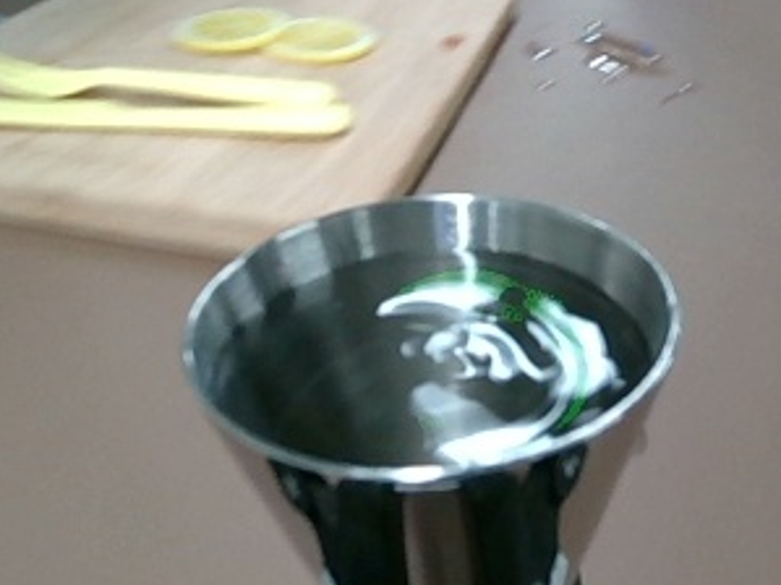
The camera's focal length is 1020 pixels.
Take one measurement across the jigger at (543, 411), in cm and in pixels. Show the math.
Real size ≈ 4.1 cm
Edge pixels: (301, 555), (678, 331)
Size in pixels = √((678 − 301)² + (555 − 331)²) = 439 px
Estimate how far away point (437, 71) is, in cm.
50.7
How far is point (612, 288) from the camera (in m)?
0.112
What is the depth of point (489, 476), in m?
0.083
